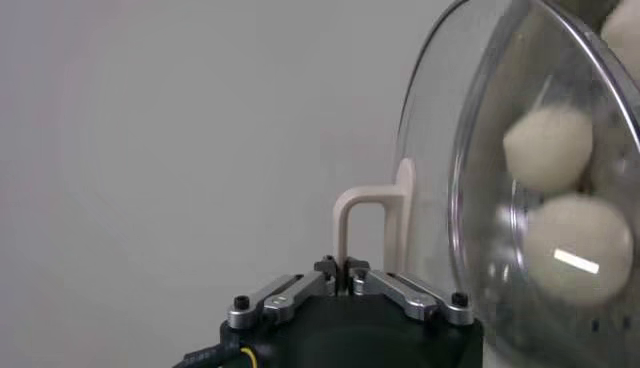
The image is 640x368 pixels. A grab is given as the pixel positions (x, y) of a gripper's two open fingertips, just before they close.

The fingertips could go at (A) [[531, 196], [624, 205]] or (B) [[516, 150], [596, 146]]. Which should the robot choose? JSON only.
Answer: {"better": "B", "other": "slips"}

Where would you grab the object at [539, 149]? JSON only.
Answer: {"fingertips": [[533, 195], [560, 98]]}

